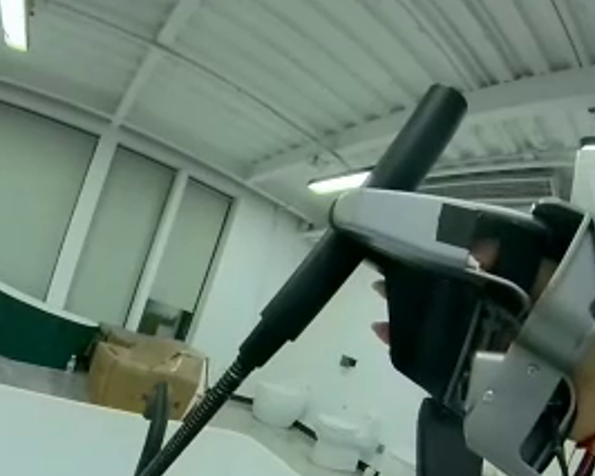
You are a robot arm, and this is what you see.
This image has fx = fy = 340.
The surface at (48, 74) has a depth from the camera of 2.9 metres.
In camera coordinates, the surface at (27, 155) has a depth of 3.0 metres.
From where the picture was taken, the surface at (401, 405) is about 3.4 metres away.
